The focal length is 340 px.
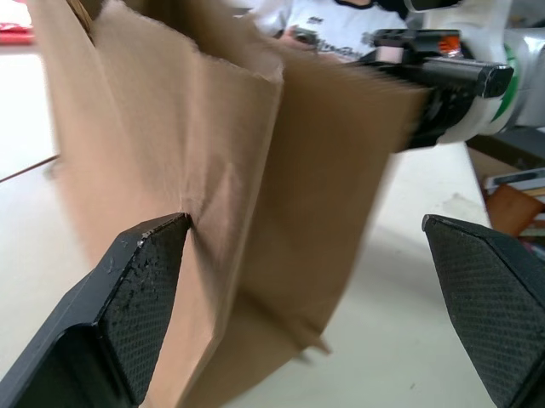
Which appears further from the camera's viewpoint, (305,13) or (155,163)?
(305,13)

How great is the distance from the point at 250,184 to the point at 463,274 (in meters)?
0.057

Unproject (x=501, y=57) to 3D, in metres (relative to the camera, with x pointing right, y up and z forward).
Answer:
(0.124, 0.080, 0.178)

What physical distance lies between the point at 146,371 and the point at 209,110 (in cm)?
5.9

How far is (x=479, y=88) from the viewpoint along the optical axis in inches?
5.28

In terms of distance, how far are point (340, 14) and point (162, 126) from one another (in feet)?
3.446

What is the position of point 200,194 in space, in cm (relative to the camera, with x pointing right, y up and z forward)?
(-2.0, 0.3, 9.3)

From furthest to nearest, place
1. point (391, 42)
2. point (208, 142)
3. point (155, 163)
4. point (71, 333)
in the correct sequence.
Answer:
point (391, 42) > point (155, 163) > point (208, 142) > point (71, 333)

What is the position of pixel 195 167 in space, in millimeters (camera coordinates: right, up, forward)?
(-21, 10, 92)

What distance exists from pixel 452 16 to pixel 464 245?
158 mm

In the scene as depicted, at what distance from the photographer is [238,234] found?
88 millimetres

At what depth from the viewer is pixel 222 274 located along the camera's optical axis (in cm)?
9.3

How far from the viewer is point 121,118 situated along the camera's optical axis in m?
0.115

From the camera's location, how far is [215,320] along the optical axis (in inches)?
3.84

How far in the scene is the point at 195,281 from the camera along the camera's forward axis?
0.331ft

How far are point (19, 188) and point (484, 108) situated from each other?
29.0 cm

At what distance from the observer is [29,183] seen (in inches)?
9.02

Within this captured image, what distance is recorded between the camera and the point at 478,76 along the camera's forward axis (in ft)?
0.437

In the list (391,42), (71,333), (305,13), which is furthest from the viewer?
(305,13)

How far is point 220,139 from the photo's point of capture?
80mm

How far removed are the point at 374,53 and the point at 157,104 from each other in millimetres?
137

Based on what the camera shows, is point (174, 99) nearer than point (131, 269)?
No

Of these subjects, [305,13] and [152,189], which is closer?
[152,189]
